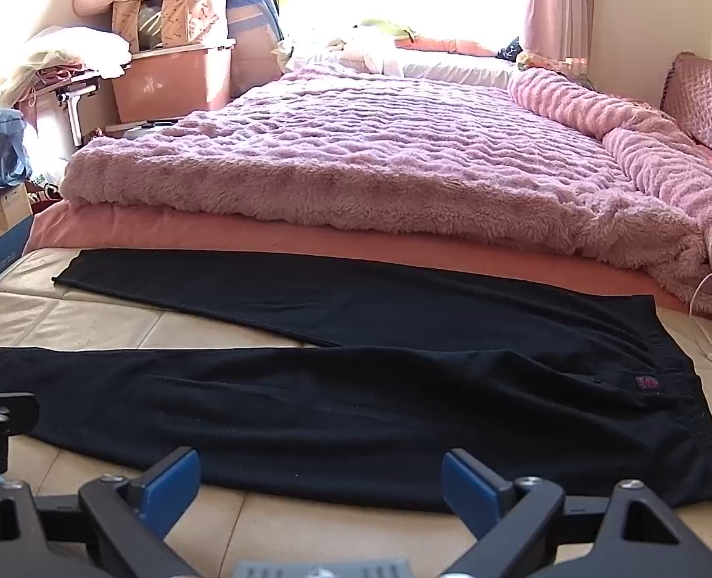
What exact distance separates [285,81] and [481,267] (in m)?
1.649

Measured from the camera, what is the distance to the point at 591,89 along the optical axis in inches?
75.69

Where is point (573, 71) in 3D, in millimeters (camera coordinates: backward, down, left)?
(-1993, -1146, -1124)

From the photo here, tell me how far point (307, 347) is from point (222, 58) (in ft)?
6.510

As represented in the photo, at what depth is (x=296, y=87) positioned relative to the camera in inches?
69.87

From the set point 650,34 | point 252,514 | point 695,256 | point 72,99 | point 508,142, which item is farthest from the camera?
point 650,34

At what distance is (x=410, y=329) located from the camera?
0.520m

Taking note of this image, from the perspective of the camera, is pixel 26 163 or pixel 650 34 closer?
pixel 26 163

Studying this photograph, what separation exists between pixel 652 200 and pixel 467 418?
0.565 m

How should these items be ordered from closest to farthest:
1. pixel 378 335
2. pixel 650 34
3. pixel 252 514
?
pixel 252 514 → pixel 378 335 → pixel 650 34

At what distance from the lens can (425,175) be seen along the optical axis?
2.299 ft

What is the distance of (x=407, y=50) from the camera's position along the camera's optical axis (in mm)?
2341

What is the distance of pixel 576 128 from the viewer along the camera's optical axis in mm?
1485

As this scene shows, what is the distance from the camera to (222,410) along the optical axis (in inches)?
16.03

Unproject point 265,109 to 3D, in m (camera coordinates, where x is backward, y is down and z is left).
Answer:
(-1.397, -0.587, 0.280)

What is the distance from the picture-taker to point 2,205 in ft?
3.845

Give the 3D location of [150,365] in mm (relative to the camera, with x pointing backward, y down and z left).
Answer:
(-456, 78, 221)

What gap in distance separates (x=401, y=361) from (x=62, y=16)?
2.137 m

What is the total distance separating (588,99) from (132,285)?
5.156 ft

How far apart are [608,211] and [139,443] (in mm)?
731

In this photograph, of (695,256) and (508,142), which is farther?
(508,142)

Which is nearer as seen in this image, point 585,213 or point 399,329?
point 399,329

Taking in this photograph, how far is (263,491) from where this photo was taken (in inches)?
13.27
